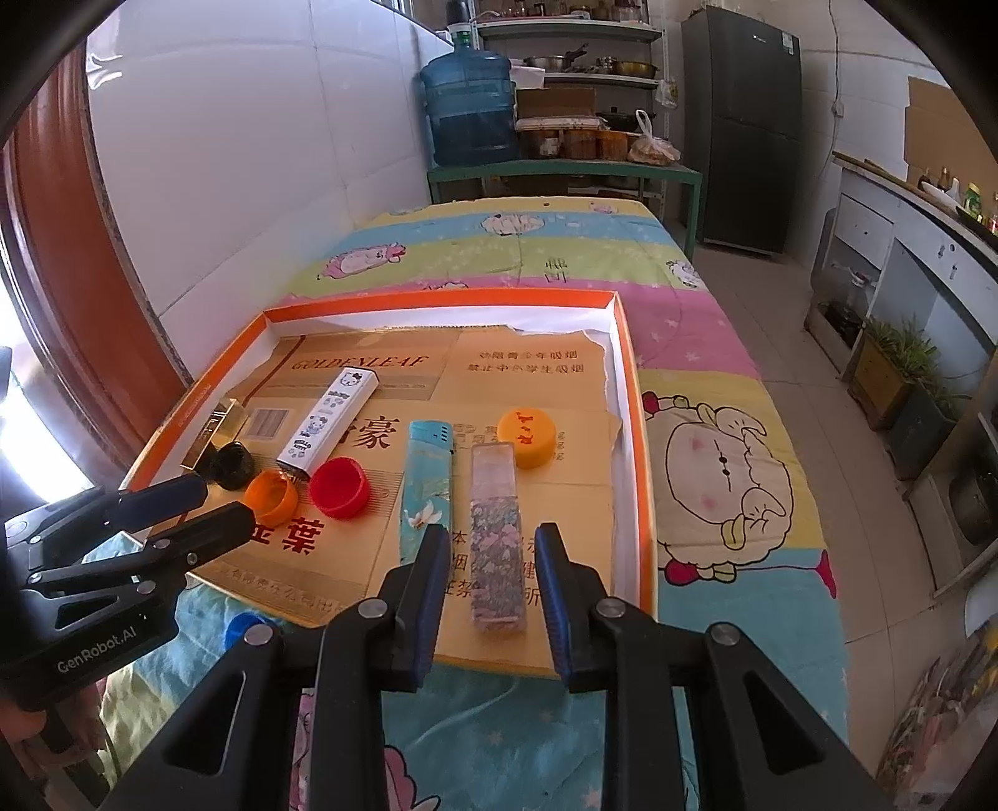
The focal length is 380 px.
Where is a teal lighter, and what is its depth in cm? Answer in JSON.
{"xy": [431, 437], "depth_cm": 18.7}
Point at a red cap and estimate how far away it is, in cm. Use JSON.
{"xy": [337, 488], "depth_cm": 18.2}
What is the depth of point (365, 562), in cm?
16.0
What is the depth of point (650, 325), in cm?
26.9
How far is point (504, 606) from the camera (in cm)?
12.6
